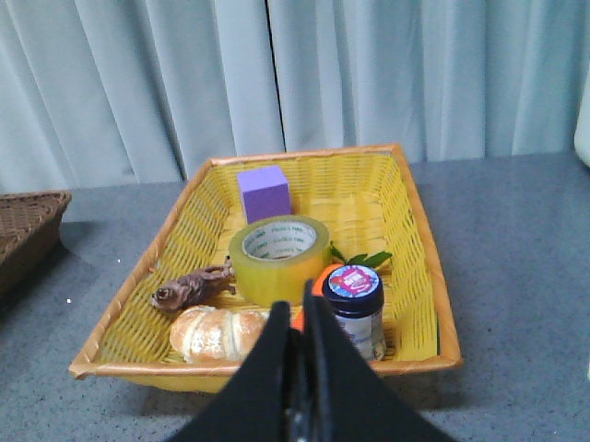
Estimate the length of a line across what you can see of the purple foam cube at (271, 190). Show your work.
Real size ≈ 6.3 cm
Opposite edges: (241, 198), (289, 187)
Apparent size = √((289 - 241)² + (198 - 187)²) = 49 px
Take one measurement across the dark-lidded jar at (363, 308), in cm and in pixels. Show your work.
Real size ≈ 8.2 cm
Opposite edges: (341, 266), (385, 351)
Apparent size = √((385 - 341)² + (351 - 266)²) = 96 px
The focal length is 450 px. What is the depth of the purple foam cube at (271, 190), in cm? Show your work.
Distance from the camera = focal length · real size / apparent size = 450 · 6.3 / 49 = 57.9 cm
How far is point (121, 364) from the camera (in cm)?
34.1
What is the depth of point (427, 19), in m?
0.681
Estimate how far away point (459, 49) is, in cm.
68.1
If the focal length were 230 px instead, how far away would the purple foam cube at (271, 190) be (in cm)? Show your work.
Distance from the camera = focal length · real size / apparent size = 230 · 6.3 / 49 = 29.6 cm
